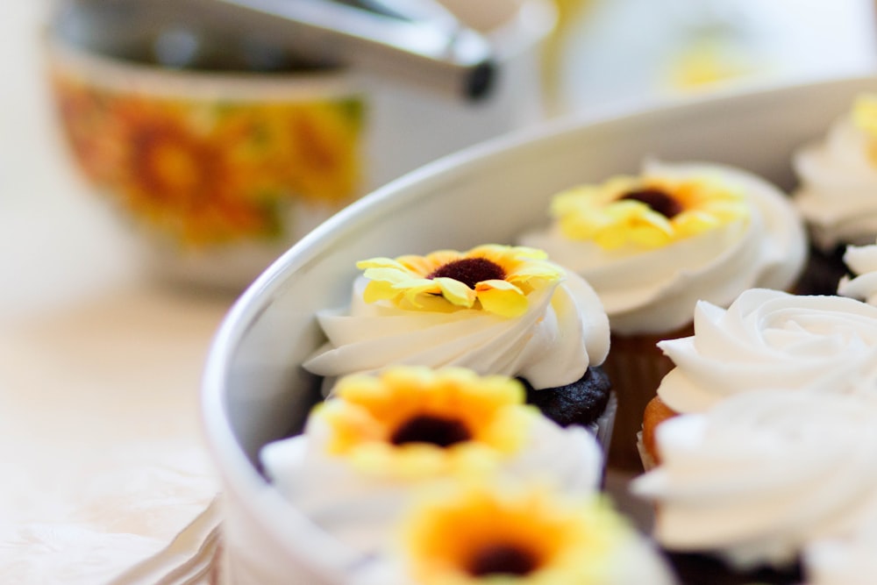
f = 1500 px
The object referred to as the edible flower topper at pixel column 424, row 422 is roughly 4 cm long.
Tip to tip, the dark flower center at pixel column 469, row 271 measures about 2 cm.
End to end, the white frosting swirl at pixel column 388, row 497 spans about 6 cm.
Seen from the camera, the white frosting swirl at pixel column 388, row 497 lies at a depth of 28 cm.
